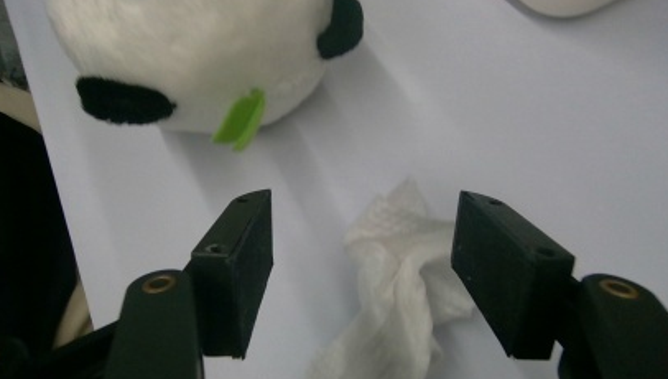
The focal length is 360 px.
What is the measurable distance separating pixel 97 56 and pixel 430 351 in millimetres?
180

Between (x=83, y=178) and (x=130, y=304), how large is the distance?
0.195 metres

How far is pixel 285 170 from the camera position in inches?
7.99

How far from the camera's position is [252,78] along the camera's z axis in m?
0.156

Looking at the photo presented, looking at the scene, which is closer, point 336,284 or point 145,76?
point 145,76

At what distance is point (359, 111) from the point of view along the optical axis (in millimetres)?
214

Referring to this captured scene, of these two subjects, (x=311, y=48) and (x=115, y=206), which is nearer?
(x=311, y=48)

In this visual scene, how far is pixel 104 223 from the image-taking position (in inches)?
7.87

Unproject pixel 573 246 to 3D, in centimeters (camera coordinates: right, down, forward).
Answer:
(11.6, 2.7, 17.3)

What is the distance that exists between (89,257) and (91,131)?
85 mm

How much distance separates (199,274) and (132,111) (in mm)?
108

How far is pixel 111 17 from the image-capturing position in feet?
0.450

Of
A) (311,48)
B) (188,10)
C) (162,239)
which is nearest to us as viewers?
(188,10)

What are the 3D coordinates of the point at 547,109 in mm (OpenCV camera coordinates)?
(121, -45, 203)

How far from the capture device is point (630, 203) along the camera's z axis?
0.587ft

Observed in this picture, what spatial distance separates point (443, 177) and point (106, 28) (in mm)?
168

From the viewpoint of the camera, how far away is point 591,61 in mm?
213

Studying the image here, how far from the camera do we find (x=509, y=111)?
0.205 m

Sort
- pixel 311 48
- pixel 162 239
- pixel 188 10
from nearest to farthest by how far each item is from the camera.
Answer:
1. pixel 188 10
2. pixel 311 48
3. pixel 162 239

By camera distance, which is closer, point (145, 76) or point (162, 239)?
point (145, 76)

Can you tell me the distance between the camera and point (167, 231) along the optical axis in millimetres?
195

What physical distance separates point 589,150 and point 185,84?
0.204 meters

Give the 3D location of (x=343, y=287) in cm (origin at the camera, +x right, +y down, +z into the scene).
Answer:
(0.4, 4.8, 17.5)
